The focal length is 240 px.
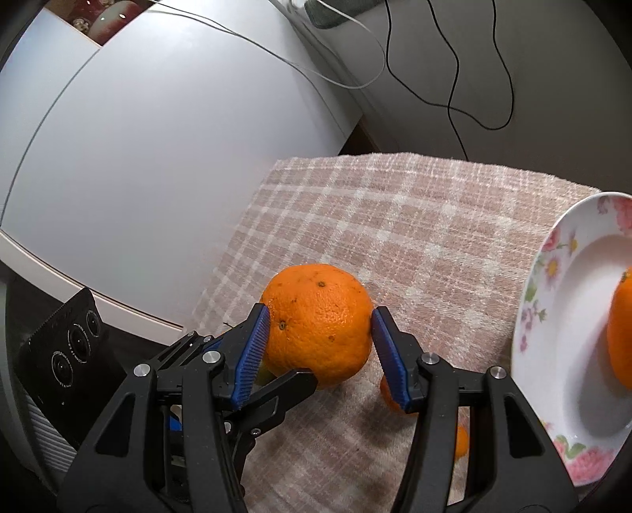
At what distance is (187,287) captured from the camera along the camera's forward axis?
366 mm

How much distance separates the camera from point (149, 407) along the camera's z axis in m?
0.046

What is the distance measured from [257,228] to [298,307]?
0.237 meters

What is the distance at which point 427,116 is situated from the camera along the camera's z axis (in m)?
0.411

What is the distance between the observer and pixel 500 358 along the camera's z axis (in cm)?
10.8

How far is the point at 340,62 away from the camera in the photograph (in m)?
0.413

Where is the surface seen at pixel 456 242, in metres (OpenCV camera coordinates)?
(0.105, -0.005, 0.162)

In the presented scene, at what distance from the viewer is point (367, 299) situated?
0.126m

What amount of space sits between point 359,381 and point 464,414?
0.082 m

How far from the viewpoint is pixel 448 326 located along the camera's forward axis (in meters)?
0.140

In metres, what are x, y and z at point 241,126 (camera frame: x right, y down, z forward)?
(-0.129, -0.208, 0.362)

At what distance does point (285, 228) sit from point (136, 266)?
246mm

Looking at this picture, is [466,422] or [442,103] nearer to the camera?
[466,422]

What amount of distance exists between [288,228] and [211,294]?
0.158 meters

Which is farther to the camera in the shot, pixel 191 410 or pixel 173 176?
pixel 173 176

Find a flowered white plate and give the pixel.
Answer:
(553, 316)

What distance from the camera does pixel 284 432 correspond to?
166mm

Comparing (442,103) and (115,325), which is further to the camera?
(442,103)
